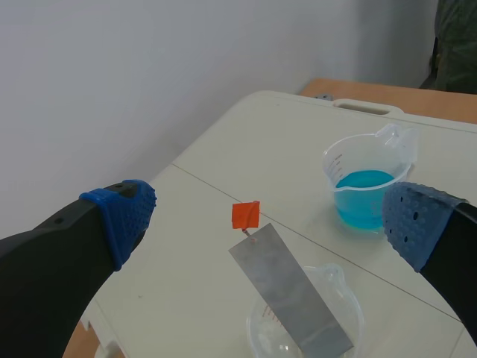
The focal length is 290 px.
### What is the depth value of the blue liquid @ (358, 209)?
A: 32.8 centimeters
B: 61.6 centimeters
A

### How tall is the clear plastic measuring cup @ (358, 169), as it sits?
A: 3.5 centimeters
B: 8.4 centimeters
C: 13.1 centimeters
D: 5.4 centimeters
B

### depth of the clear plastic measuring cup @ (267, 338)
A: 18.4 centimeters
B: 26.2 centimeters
B

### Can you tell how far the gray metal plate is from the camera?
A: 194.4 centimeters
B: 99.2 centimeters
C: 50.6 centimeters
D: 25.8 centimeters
D

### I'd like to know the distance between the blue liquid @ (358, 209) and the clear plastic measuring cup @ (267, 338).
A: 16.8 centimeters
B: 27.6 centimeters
A

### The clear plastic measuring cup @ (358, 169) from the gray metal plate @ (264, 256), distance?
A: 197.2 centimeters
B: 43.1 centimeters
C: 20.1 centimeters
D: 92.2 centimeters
C

